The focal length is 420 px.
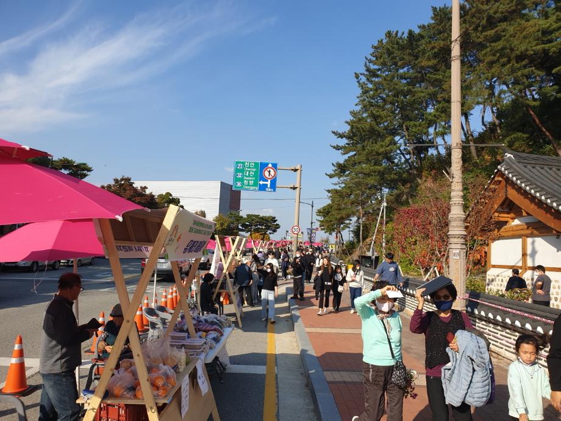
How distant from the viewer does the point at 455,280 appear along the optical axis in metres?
8.14

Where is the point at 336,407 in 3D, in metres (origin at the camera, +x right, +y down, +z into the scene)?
(0.69, 2.42, 5.11)

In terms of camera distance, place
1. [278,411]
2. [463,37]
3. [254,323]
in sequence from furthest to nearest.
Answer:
1. [463,37]
2. [254,323]
3. [278,411]

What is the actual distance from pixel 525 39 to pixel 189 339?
73.1 feet

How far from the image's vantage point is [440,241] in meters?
14.8

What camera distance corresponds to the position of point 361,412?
5.10 meters

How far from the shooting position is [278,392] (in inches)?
240

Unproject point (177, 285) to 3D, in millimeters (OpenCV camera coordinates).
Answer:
(-1229, 894, 4965)

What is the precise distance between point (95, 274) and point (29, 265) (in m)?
4.17

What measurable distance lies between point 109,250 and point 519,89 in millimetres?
22319

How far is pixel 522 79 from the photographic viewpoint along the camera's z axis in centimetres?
2052

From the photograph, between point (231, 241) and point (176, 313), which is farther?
point (231, 241)

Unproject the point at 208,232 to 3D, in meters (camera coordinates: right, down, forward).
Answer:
(-0.86, 0.26, 4.95)

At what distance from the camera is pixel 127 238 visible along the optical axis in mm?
4715

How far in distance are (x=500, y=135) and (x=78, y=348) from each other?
2682 cm

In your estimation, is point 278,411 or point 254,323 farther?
point 254,323

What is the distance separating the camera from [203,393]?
14.5 ft

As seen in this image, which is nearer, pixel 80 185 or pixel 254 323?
pixel 80 185

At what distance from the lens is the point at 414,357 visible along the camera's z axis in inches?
311

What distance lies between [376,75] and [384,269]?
2770cm

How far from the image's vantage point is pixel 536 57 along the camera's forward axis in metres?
21.0

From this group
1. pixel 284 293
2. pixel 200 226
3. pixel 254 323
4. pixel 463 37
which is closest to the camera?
pixel 200 226

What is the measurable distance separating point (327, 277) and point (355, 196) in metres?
23.8
